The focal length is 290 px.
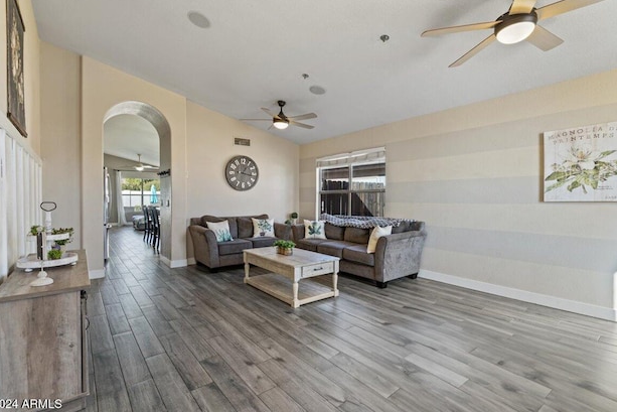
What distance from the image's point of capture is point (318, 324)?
291 cm

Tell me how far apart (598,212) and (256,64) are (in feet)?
14.6

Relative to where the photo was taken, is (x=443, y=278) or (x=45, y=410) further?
(x=443, y=278)

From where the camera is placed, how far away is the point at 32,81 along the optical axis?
361cm

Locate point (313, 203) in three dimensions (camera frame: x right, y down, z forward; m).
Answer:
(0.12, -0.04, 6.87)

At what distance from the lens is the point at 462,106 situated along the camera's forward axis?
13.8 feet

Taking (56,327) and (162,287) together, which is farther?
(162,287)

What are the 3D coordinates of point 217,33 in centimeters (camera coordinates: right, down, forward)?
(-107, -203, 341)

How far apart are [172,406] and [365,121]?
4874mm

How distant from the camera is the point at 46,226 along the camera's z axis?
7.14 feet

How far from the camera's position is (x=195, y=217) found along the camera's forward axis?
5.68 metres

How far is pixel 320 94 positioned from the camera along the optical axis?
14.8 feet

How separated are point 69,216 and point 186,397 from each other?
4107 millimetres

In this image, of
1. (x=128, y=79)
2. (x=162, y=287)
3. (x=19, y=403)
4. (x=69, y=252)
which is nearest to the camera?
(x=19, y=403)

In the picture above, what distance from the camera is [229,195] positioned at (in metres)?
6.15

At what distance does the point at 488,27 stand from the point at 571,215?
250cm

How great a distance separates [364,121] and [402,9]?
106 inches

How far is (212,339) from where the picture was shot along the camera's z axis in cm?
258

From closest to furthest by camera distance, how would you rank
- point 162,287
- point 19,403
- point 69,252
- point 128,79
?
point 19,403 < point 69,252 < point 162,287 < point 128,79

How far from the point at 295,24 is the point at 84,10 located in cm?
259

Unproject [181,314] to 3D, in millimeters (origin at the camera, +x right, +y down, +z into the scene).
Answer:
(-1382, 1188, 3129)

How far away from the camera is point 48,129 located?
14.2 feet

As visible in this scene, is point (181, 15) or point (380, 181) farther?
point (380, 181)
